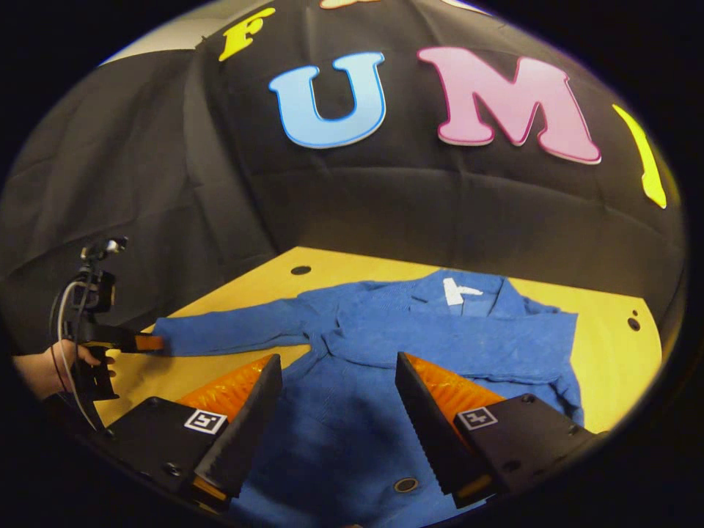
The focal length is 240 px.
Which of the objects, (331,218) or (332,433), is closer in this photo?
(332,433)

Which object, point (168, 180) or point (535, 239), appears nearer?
point (535, 239)

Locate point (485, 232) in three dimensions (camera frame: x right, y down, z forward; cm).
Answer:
(29.2, -7.9, 45.0)

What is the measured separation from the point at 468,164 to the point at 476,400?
1.529 ft

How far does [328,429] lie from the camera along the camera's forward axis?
0.18m

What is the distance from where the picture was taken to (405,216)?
53.3 cm

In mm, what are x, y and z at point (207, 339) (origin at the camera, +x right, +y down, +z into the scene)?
(-250, 150, 334)

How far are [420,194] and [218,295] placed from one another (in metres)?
0.54

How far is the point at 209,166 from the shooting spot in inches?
25.63

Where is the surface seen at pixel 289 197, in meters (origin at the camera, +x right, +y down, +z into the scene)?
(-0.185, -0.226, 0.663)

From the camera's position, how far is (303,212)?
26.37 inches

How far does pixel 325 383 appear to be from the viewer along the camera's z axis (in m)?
0.24

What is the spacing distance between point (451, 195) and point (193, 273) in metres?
0.87

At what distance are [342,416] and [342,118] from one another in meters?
0.62

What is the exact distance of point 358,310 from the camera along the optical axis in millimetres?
400

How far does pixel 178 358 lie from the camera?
0.29 m

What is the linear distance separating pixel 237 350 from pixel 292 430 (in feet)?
0.59

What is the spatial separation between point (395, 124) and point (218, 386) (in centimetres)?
54.9

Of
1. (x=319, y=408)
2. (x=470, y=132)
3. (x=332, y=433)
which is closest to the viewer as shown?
(x=332, y=433)

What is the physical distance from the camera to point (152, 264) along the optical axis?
1.984 feet

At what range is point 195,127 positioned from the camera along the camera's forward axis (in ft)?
1.84

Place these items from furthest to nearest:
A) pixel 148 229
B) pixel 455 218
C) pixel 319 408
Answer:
pixel 148 229 > pixel 455 218 > pixel 319 408

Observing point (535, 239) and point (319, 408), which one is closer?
point (319, 408)
